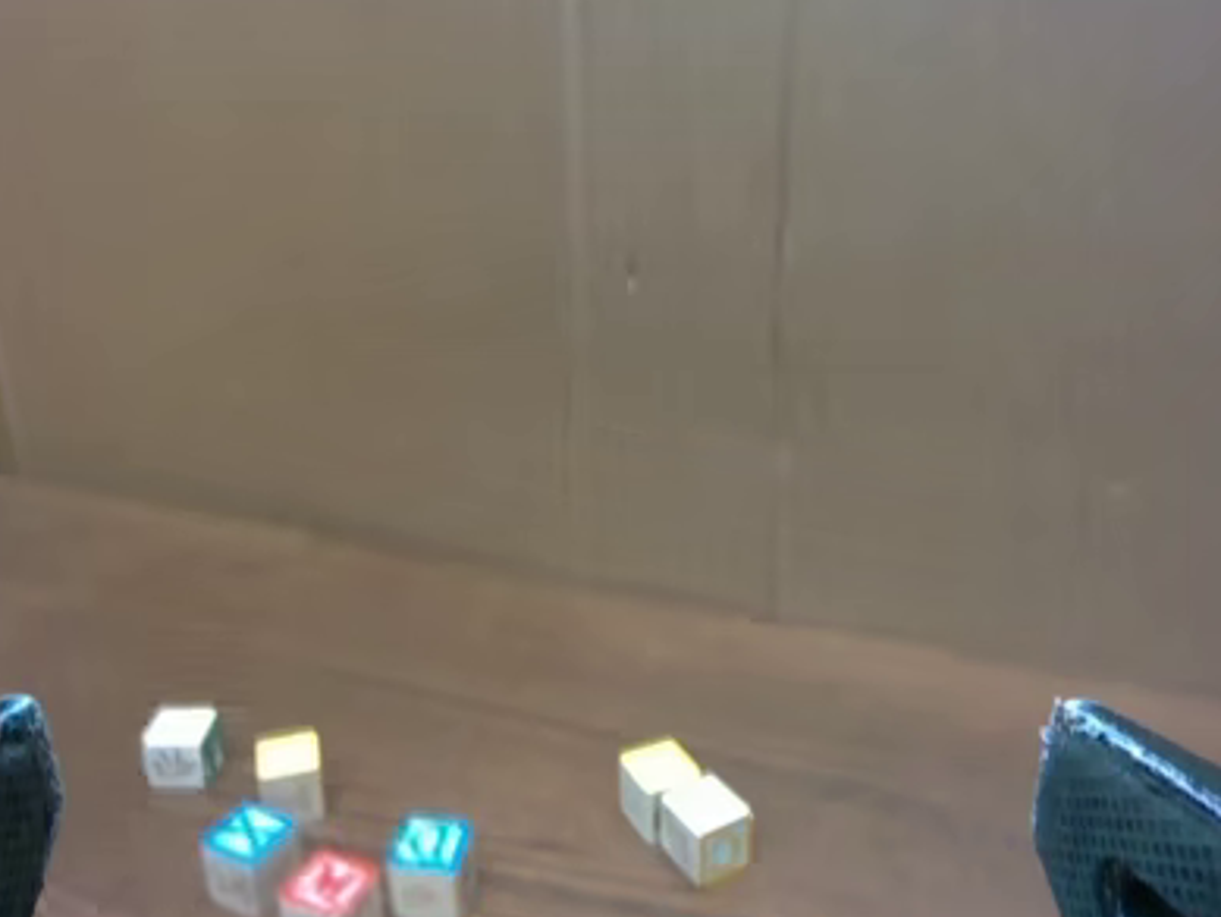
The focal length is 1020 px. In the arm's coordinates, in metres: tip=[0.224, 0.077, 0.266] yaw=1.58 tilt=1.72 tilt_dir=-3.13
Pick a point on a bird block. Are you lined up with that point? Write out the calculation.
Bird block: at (252, 840)
Where the gripper would land if lowered straight down: below the picture
Offset right in the picture ~ -0.140 m
Offset up in the picture ~ 0.293 m
Picture right, in the arm's axes = (cos(yaw), sin(yaw)) = (cos(1.58), sin(1.58)) = (-0.009, 1.000)
Picture up, in the arm's axes = (-sin(yaw), cos(yaw)) = (-1.000, -0.009)
Move = offset right * picture right + offset up * picture up = -0.140 * (-0.009, 1.000) + 0.293 * (-1.000, -0.009) = (-0.292, -0.143) m
Target = tip + move = (0.224, 0.077) + (-0.292, -0.143) = (-0.068, -0.066) m
Length of the move = sqrt((-0.292)**2 + (-0.143)**2) = 0.325 m
Lined up (within 0.02 m)? 0.325 >= 0.02, so no
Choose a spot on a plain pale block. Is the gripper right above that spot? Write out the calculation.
Plain pale block: at (657, 764)
Where the gripper would land if lowered straight down: below the picture
Offset right in the picture ~ 0.043 m
Offset up in the picture ~ 0.340 m
Picture right, in the arm's axes = (cos(yaw), sin(yaw)) = (cos(1.58), sin(1.58)) = (-0.009, 1.000)
Picture up, in the arm's axes = (-sin(yaw), cos(yaw)) = (-1.000, -0.009)
Move = offset right * picture right + offset up * picture up = 0.043 * (-0.009, 1.000) + 0.340 * (-1.000, -0.009) = (-0.340, 0.040) m
Target = tip + move = (0.224, 0.077) + (-0.340, 0.040) = (-0.116, 0.117) m
Length of the move = sqrt((-0.340)**2 + 0.040**2) = 0.342 m
Lined up (within 0.02 m)? 0.342 >= 0.02, so no
